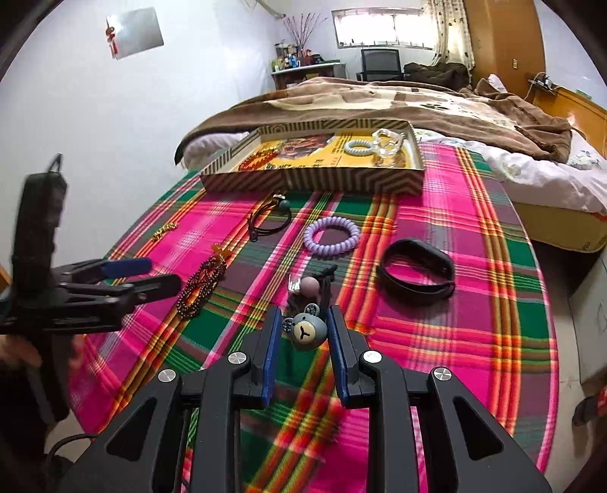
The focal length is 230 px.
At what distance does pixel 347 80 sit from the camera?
4.951 feet

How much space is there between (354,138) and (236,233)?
30.3cm

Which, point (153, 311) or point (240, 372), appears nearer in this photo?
point (240, 372)

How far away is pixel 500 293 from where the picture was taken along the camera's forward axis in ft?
0.463

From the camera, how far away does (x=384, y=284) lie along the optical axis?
0.172m

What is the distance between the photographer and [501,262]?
0.160 meters

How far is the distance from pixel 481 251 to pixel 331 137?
1.184 feet

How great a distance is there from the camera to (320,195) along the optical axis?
0.930 ft

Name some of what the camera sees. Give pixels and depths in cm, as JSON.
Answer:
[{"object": "striped box", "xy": [315, 180], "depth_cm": 27.9}, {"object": "plaid-clothed table", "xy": [474, 322], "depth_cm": 13.4}]

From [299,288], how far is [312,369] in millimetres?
58

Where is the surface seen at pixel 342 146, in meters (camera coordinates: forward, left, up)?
(0.377, -0.072, 0.191)

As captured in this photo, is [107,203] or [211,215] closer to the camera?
[211,215]

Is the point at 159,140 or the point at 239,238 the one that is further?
the point at 159,140

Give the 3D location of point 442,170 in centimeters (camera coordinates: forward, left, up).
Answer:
(28.4, -20.9, 12.5)

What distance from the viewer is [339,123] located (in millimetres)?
417

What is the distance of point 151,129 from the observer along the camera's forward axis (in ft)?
3.616

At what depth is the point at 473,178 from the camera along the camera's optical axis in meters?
0.260

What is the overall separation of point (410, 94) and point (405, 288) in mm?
1285
